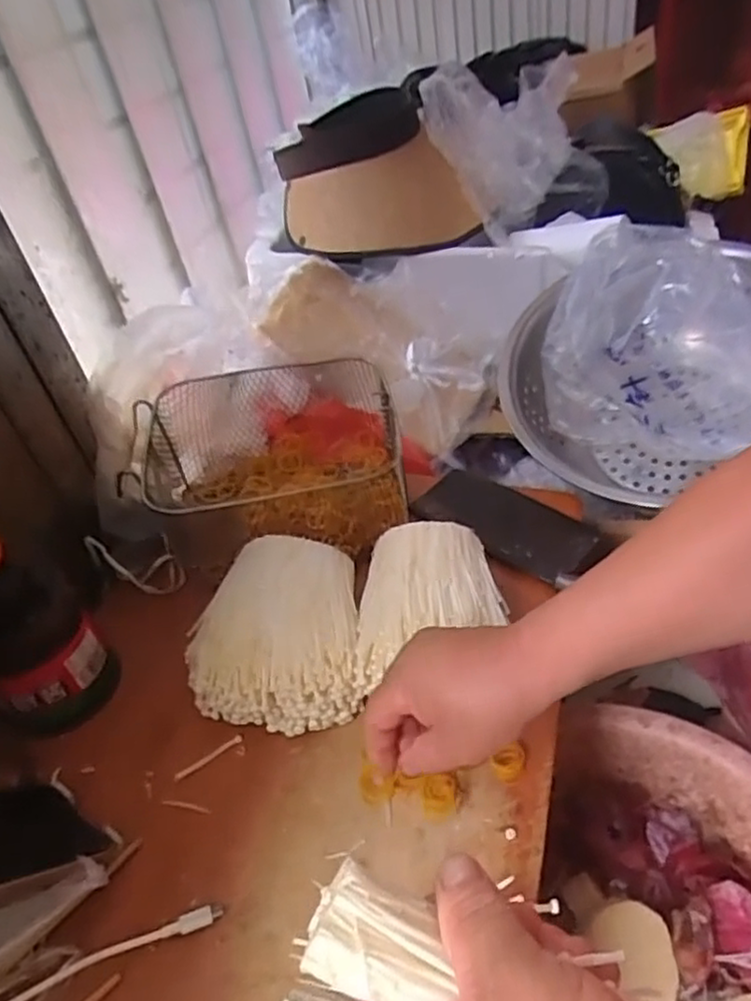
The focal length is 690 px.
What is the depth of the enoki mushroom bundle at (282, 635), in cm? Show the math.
Opposite edges: (271, 535), (271, 733)
Real span ≈ 14.7 cm
Span in the image = 733 - 535 = 198 px
Distance from the camera = focal length · real span / span in the image = 690 · 14.7 / 198 = 51.2 cm
